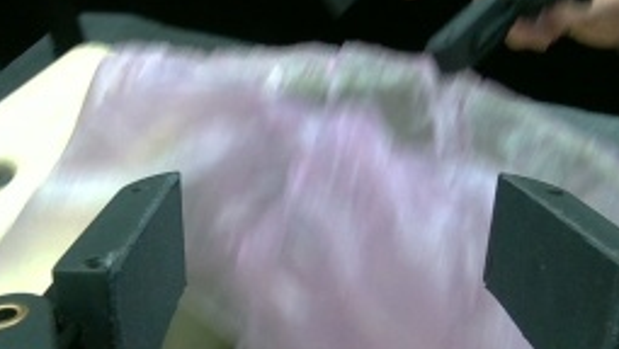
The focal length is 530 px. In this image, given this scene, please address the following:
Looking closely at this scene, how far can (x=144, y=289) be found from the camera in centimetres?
8.2

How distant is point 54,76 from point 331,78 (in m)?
0.487

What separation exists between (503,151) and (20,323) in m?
0.237

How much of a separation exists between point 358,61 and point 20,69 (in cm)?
190.9

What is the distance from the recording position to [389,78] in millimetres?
276

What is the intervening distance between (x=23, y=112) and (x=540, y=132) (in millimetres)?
543

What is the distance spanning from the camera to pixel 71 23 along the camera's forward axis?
1770 millimetres

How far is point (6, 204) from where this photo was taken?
47.8 cm

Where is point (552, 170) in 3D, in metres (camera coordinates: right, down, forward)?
(0.111, -0.002, 0.245)

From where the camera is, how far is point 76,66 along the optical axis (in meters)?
0.648

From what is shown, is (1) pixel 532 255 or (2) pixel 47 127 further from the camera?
(2) pixel 47 127

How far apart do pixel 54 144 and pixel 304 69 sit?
376 millimetres

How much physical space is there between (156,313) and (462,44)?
0.189m

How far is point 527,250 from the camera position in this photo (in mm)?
95

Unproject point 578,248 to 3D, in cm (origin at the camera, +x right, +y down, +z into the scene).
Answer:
(4.1, 1.1, 8.1)

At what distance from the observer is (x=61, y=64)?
654 millimetres

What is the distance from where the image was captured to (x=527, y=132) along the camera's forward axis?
254mm

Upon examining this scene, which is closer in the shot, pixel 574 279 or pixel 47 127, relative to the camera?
pixel 574 279

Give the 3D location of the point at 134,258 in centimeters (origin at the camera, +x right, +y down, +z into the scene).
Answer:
(-2.6, 1.2, 7.7)

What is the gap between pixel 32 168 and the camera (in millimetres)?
514
